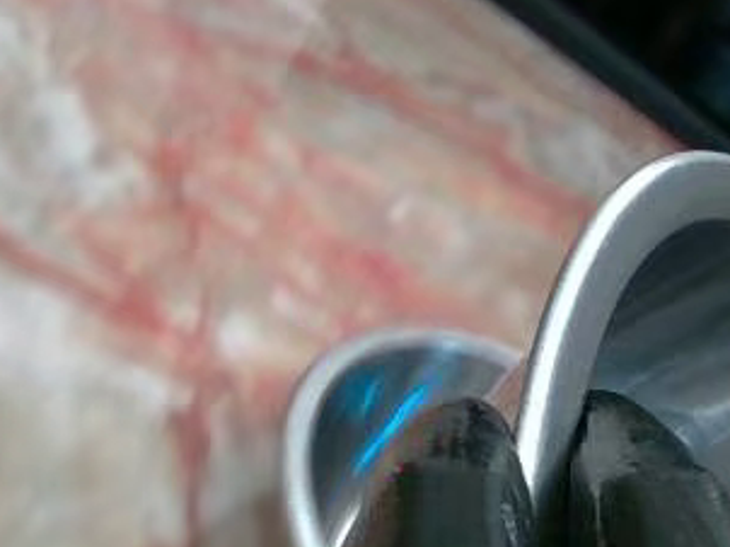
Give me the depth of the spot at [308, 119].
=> The camera is separated from the spot at [308, 119] by 525 millimeters.
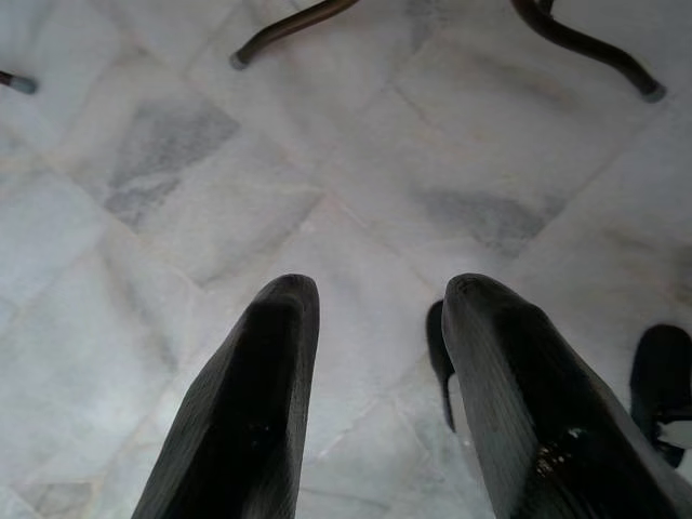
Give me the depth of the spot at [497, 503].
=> The camera is separated from the spot at [497, 503] by 72 millimeters.
